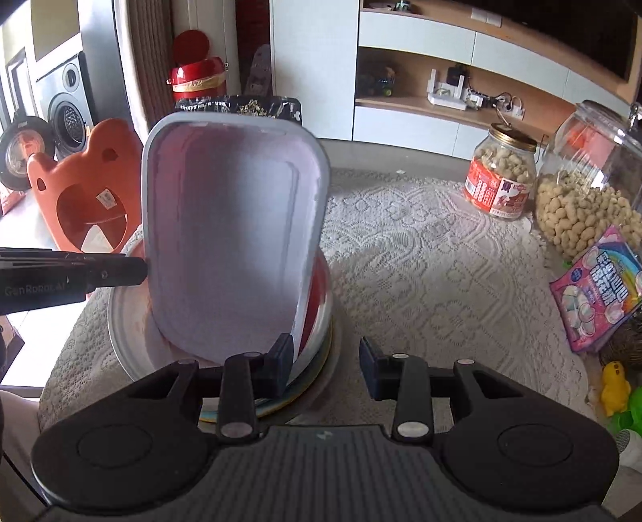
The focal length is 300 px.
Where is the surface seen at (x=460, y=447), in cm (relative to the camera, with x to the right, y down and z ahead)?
(2.7, 3.5, 4.8)

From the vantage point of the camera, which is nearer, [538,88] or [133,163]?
[133,163]

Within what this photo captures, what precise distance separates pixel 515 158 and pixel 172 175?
48.1 cm

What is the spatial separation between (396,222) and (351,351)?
8.90 inches

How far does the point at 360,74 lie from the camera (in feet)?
4.605

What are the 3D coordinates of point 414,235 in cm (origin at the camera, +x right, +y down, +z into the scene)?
(12.6, -4.9, 40.8)

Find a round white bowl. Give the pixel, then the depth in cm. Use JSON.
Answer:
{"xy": [128, 321], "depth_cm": 16.6}

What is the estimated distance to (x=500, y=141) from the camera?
1.279ft

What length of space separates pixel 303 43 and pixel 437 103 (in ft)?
2.751

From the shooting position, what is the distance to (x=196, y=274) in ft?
0.538

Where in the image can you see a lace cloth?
(421, 280)

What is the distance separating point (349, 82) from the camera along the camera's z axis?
1.344 metres

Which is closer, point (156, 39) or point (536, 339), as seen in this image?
point (536, 339)

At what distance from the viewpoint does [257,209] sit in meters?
0.144

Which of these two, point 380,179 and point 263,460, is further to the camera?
point 380,179

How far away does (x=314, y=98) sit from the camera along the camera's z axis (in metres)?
1.448

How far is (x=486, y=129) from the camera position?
1.358 metres

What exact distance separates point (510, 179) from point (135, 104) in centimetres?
154.4

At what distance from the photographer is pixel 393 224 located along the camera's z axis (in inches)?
16.91
